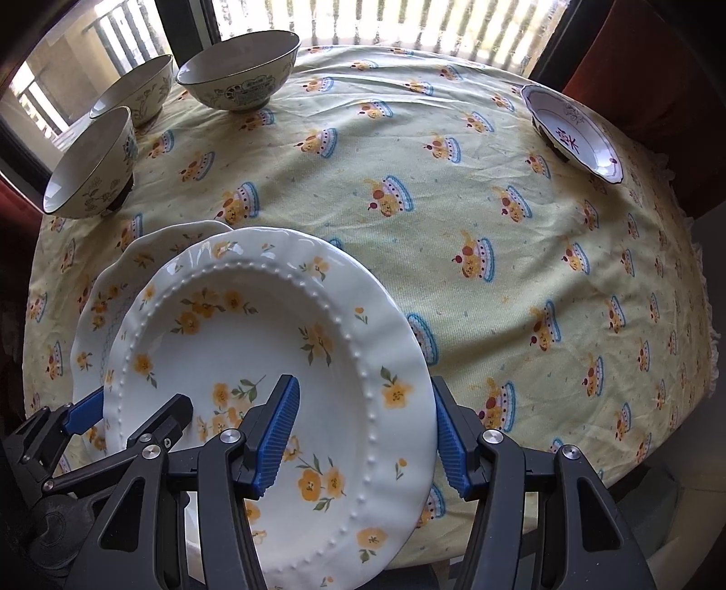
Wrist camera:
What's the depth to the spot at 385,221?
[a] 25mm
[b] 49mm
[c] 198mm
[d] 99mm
c

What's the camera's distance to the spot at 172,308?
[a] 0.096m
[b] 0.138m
b

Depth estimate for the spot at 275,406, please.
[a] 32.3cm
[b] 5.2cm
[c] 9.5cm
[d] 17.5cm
c

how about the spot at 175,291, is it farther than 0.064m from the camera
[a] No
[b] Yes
b

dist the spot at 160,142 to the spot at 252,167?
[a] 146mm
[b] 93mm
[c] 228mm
a

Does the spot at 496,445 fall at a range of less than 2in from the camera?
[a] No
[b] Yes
a

